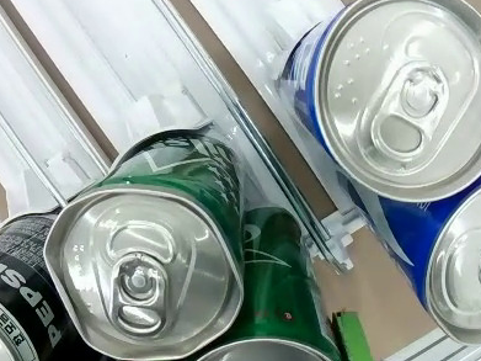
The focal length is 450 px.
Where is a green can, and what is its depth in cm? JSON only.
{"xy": [145, 248], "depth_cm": 10.9}
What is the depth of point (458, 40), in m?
0.087
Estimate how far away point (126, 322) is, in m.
0.115
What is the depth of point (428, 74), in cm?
8.9
